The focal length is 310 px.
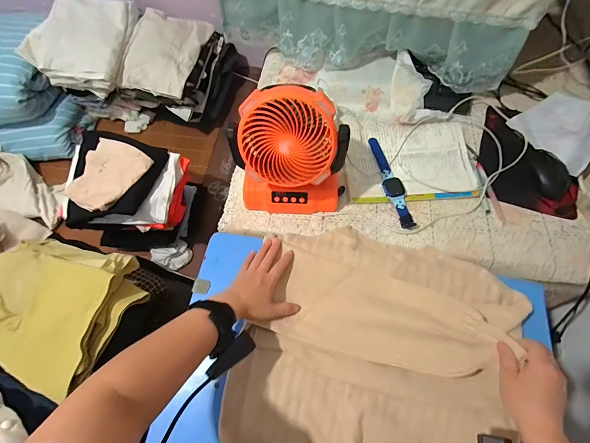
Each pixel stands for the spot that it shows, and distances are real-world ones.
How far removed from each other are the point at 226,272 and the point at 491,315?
45.5cm

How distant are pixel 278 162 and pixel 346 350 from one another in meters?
0.322

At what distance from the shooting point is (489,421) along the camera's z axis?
455 mm

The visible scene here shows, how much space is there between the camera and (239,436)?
0.458 m

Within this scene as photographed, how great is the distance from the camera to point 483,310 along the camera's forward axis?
20.33 inches

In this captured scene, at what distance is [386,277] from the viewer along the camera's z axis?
54.7cm

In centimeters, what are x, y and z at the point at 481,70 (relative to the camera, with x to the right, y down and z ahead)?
(40.0, -32.6, 67.4)

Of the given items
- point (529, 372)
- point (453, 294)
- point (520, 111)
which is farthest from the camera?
point (520, 111)

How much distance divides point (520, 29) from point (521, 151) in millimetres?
238

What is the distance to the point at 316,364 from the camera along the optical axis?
49.7 cm

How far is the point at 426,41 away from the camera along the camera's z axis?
67.4cm

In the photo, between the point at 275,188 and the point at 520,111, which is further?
the point at 520,111

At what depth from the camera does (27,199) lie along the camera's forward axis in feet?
3.510

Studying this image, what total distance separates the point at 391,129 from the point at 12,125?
4.105 ft

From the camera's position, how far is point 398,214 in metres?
0.632

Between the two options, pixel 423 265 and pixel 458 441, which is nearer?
pixel 458 441

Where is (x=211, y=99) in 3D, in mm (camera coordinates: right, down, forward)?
(-310, -450, 1160)

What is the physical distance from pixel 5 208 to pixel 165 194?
0.698m

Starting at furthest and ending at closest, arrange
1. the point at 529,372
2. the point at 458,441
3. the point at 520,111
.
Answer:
the point at 520,111
the point at 458,441
the point at 529,372

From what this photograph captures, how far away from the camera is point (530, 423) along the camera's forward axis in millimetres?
354

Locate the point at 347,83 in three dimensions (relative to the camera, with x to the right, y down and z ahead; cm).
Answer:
(12.5, -32.9, 74.9)

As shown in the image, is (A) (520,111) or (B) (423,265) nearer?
(B) (423,265)

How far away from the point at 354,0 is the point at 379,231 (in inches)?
18.74
